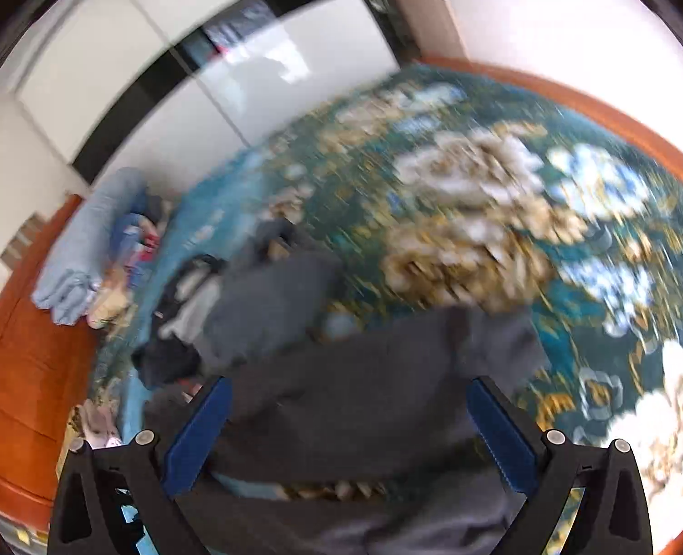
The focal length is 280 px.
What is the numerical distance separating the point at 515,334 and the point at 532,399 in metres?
0.072

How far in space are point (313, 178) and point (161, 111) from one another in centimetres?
127.2

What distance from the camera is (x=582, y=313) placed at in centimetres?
23.9

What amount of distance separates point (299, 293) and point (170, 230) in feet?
3.453

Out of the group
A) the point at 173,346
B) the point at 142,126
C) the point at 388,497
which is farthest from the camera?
the point at 142,126

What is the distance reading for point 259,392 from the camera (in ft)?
1.073

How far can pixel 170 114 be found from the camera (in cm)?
119.7

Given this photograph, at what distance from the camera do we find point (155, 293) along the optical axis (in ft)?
2.589

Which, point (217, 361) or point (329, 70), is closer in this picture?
point (217, 361)

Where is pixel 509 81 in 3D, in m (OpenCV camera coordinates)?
(0.568, -0.695, 0.670)

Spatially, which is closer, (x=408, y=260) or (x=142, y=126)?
(x=408, y=260)

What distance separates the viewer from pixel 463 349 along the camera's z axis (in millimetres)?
255

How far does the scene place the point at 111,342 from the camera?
0.802m

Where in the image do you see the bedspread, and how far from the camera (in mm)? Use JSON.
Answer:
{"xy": [508, 203], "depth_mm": 387}

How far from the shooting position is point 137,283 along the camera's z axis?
95.2 centimetres

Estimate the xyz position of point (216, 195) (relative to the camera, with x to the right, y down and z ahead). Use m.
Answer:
(-0.503, -0.338, 1.032)

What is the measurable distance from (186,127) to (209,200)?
27.67 inches

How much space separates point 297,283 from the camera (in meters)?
0.391

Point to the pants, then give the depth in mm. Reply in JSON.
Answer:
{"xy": [349, 394], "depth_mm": 292}
